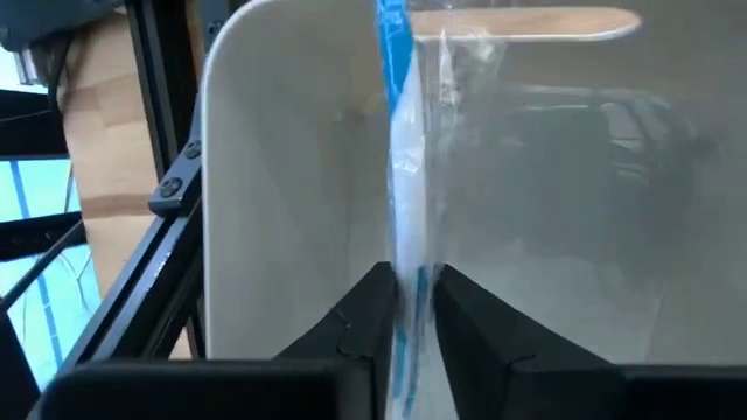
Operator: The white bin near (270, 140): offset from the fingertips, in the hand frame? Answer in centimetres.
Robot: left 4.6 / up 3.5 / forward 3.0
